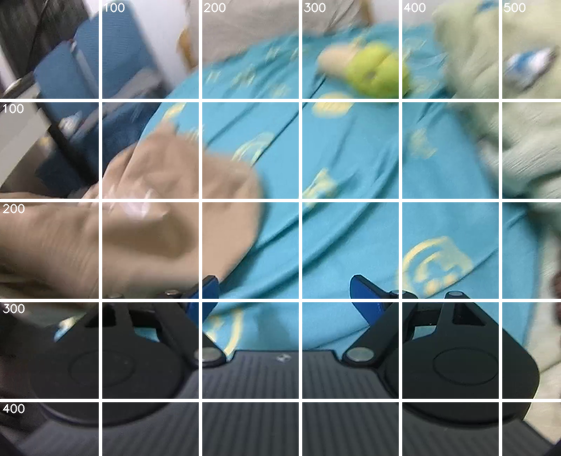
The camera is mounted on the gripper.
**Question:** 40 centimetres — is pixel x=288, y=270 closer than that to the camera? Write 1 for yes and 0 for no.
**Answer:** 1

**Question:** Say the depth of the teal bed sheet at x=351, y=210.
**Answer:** 23.8 centimetres

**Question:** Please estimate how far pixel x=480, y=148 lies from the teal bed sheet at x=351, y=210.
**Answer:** 20.5 centimetres

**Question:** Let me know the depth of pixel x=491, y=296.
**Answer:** 16.6 centimetres

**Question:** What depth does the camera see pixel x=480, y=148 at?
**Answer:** 25.6 centimetres

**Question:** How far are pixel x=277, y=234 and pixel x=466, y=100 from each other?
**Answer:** 28.9 centimetres

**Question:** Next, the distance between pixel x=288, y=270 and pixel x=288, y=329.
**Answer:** 4.9 centimetres

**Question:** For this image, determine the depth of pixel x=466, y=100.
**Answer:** 24.8 centimetres

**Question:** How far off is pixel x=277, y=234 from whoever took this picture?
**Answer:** 24.1 centimetres

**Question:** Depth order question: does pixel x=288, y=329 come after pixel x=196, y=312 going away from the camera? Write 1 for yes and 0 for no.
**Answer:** 1

